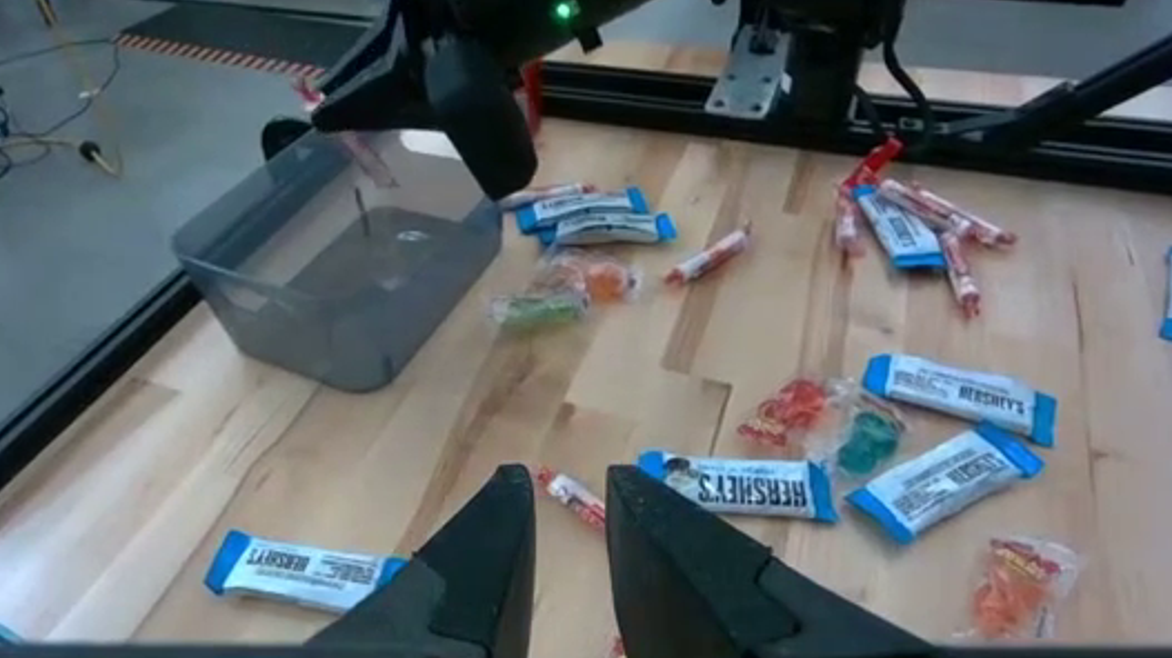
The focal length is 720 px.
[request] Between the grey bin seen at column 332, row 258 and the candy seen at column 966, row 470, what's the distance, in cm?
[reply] I get 41.3 cm.
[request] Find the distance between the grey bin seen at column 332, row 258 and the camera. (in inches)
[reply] That's 20.7 in.
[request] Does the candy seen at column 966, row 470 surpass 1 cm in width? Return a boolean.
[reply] True
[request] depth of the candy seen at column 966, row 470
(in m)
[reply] Somewhere near 0.346 m.
